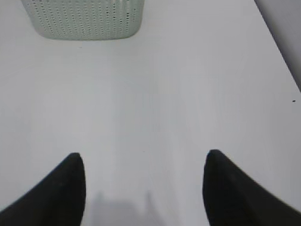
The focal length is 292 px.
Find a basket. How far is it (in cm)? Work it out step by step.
Location: (83, 6)
Edge pixels: (26, 10), (143, 10)
Size in pixels = 143 - 26 = 117 px
Physical size ≈ 18.4 cm
Depth = focal length * physical size / size in pixels = 292 * 18.4 / 117 = 45.9 cm
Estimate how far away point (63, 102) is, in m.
0.425
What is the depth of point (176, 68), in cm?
47.2
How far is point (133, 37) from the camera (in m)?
0.515
